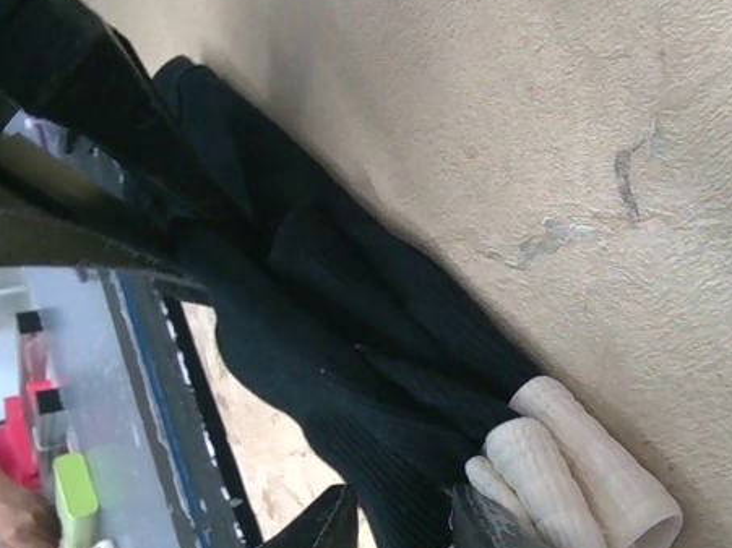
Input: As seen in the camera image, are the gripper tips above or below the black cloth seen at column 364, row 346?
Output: below
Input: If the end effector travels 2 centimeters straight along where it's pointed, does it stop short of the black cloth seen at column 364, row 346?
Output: yes
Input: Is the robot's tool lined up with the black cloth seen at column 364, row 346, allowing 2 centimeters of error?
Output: yes
